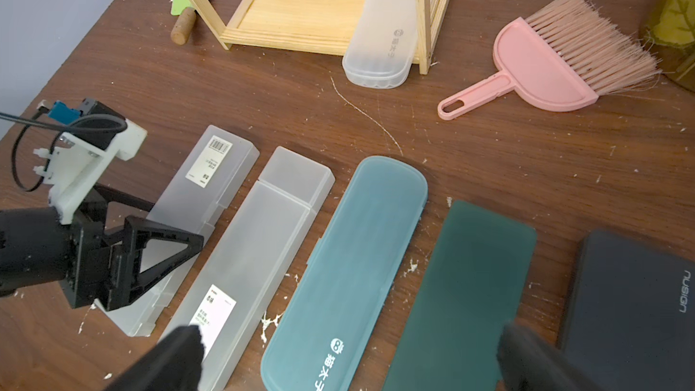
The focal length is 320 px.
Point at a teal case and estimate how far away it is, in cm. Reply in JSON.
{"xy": [315, 349], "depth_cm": 27.1}
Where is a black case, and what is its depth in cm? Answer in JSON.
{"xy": [634, 309], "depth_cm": 22.4}
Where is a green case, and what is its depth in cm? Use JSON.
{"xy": [442, 374], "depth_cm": 23.7}
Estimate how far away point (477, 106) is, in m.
0.346
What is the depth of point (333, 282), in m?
0.293
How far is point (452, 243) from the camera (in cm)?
27.5
